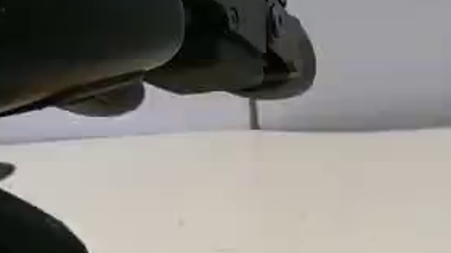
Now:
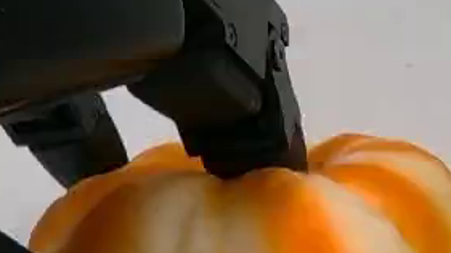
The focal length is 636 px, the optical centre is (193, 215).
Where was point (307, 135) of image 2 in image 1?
out of view
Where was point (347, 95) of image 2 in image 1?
out of view
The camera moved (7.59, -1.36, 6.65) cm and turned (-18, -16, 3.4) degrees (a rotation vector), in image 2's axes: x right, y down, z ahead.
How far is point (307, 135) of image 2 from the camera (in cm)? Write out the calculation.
Same point in image 1: out of view, so can't triangulate
Depth by eye: about 22.5 cm
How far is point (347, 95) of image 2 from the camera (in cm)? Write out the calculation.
Same point in image 1: out of view, so can't triangulate
Depth by eye: about 23.5 cm
